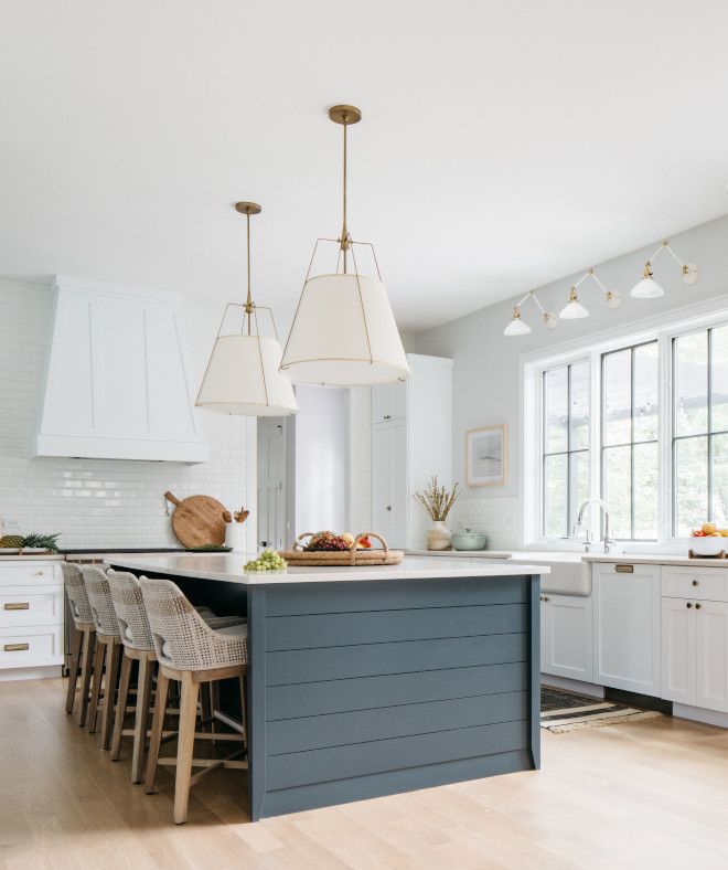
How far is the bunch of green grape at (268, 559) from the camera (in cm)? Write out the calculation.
Edges: (243, 565), (287, 565)
Actual size ≈ 17.5 cm
Apparent size = 287 - 243 = 44 px
Focal length ≈ 860 px
Distance = focal length × actual size / apparent size = 860 × 17.5 / 44 = 342.0 cm
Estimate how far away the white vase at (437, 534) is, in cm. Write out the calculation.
Edges: (438, 521), (438, 551)
Actual size ≈ 26.5 cm
Apparent size = 551 - 521 = 30 px
Distance = focal length × actual size / apparent size = 860 × 26.5 / 30 = 759.7 cm
